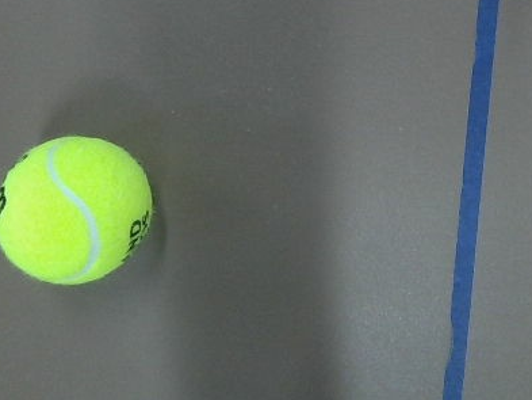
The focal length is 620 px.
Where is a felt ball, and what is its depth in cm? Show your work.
Position in the image: (72, 205)
Opposite edges: (26, 271), (119, 147)
Size in pixels = √((119 - 26)² + (271 - 147)²) = 155 px
Physical size ≈ 6.7 cm
Distance = focal length · physical size / size in pixels = 620 · 6.7 / 155 = 26.8 cm
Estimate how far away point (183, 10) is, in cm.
32.2
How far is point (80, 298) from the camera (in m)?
0.340
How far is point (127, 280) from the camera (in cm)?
33.8
